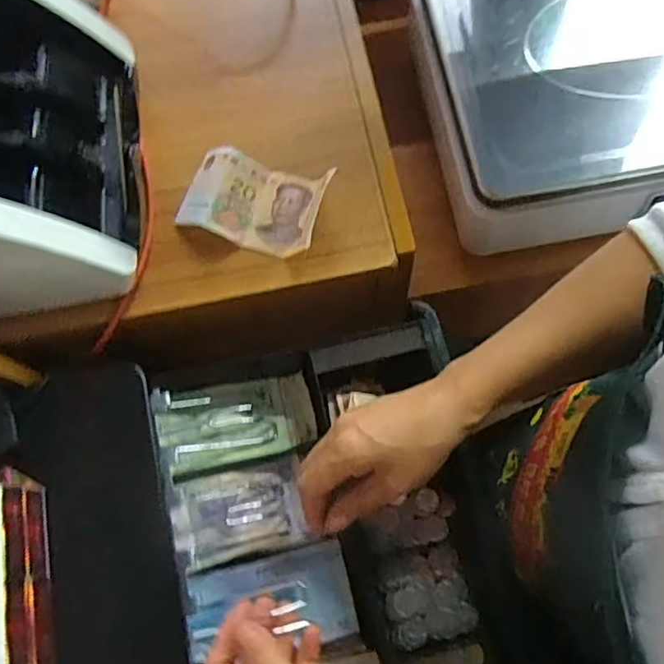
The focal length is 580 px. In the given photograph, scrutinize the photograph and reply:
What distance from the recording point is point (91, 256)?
16.01 inches

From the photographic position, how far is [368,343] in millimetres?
455

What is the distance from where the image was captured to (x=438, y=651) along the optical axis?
1.336ft

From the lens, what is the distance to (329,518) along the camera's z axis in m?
0.377

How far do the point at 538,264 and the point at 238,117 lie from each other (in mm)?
303

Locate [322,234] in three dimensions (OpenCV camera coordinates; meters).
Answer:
(-0.007, -0.077, 0.465)

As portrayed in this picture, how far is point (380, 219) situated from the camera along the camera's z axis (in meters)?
0.462

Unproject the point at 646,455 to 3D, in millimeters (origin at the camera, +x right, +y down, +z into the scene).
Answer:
(128, 50, 232)

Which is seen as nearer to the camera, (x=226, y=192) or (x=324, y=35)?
(x=226, y=192)

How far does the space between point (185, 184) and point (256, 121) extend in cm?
8.2

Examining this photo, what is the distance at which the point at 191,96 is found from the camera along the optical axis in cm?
52.2

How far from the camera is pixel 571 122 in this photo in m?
0.481

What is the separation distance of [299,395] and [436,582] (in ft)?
0.599

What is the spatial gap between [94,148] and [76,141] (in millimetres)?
14

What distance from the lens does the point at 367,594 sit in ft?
1.383

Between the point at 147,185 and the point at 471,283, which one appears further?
the point at 471,283

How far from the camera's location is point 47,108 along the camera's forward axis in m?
0.442

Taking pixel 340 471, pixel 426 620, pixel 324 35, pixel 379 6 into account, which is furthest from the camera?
pixel 379 6

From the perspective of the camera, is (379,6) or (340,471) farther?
(379,6)

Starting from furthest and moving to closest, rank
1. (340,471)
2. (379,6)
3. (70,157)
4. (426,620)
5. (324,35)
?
(379,6), (324,35), (70,157), (426,620), (340,471)

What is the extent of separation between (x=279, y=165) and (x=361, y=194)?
74 mm

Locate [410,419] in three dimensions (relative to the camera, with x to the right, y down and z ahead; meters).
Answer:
(0.050, 0.055, 0.363)
